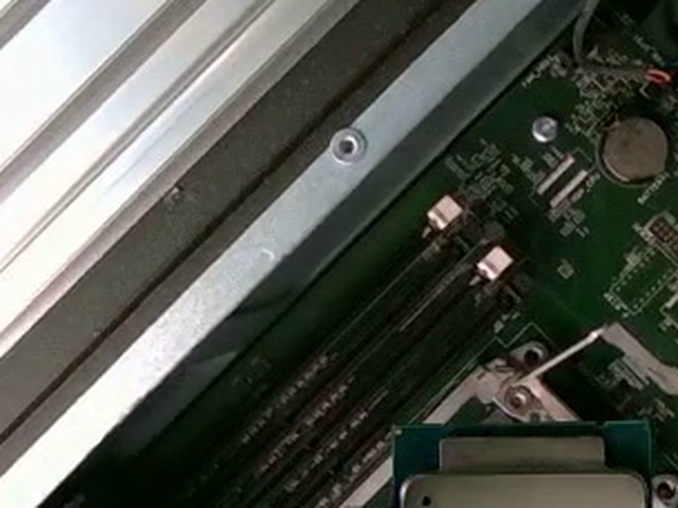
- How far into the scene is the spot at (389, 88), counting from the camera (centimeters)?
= 12.3
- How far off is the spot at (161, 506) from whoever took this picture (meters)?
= 0.286
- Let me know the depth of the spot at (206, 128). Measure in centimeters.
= 30.0
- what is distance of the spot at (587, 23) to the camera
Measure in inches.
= 9.2
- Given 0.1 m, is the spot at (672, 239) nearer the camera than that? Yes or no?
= no
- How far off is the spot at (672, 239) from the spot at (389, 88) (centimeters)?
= 16.7
